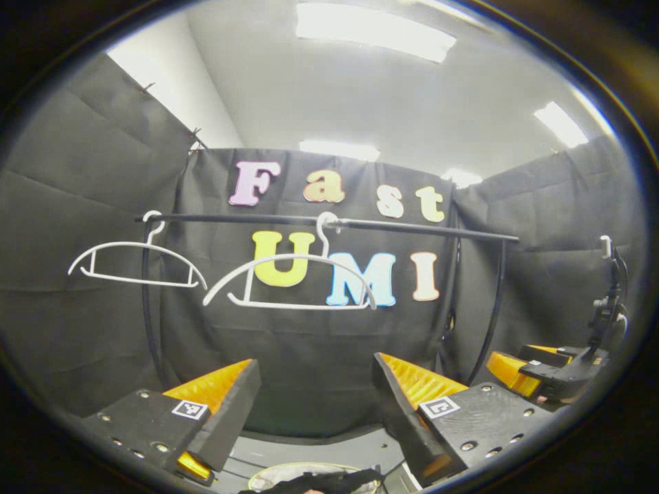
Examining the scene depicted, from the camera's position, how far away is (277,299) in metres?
1.049

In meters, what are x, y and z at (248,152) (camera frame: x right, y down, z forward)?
(-0.486, -0.657, 1.162)

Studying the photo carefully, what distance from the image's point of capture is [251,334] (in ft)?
3.159

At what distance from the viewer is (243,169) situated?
114.0 cm

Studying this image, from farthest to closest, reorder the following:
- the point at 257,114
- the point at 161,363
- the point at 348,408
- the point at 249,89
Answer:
the point at 257,114 → the point at 249,89 → the point at 348,408 → the point at 161,363

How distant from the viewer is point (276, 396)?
0.892 meters

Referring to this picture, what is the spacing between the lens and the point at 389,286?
1.118 m

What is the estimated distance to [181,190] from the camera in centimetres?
104.4

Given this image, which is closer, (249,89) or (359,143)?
(249,89)

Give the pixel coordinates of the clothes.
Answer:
[327, 478]

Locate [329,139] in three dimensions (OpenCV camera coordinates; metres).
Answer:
(0.020, -1.514, 2.419)

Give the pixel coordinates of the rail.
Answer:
(397, 226)

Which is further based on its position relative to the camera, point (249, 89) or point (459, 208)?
point (249, 89)

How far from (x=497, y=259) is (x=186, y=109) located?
7.848 ft

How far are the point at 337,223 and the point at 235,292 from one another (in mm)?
813

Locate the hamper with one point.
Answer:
(286, 470)

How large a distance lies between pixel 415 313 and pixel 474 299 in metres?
0.354

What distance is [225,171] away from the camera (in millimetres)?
1115

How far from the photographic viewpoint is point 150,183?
0.831 meters

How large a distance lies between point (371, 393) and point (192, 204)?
5.223 feet
